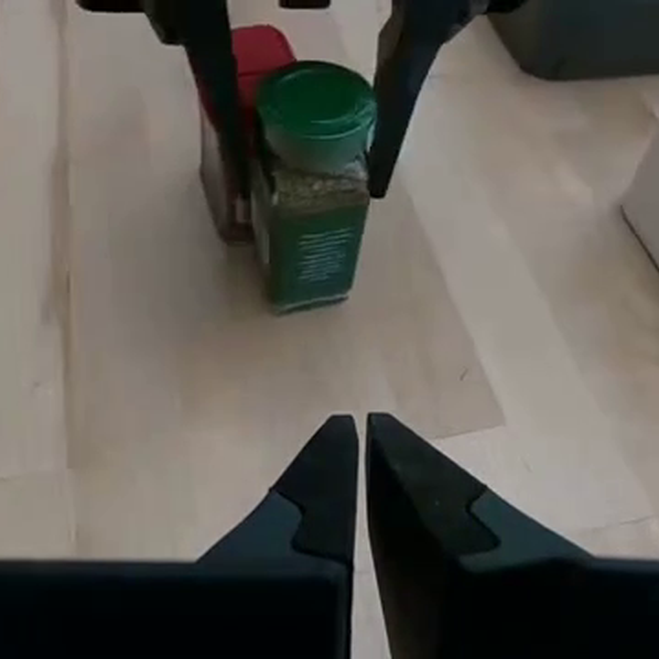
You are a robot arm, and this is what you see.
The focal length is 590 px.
The green-lidded jar at <315, 97> less wide than 1 inch? Answer yes or no.
No.
